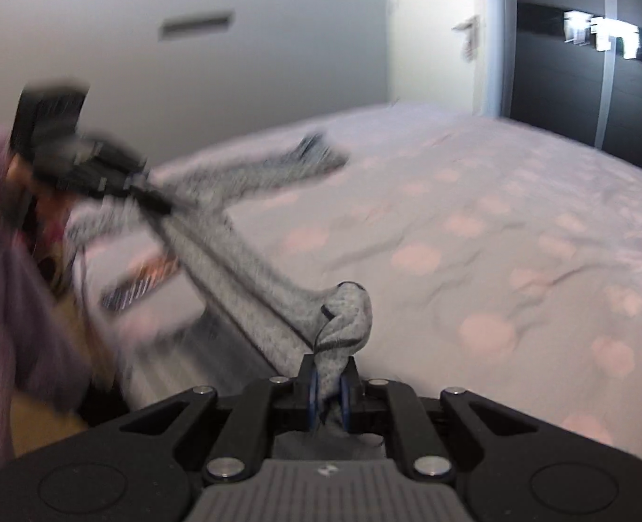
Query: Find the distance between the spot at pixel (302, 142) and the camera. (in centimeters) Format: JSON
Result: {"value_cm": 89.6}
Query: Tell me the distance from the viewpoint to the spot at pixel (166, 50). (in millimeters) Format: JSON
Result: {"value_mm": 1449}
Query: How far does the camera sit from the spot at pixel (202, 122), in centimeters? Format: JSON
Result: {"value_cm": 175.7}
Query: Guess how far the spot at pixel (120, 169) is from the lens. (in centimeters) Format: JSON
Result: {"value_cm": 31.5}
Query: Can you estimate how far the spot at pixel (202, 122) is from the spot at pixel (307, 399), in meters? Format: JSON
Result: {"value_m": 1.955}
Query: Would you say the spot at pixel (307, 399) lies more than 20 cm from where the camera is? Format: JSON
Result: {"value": false}
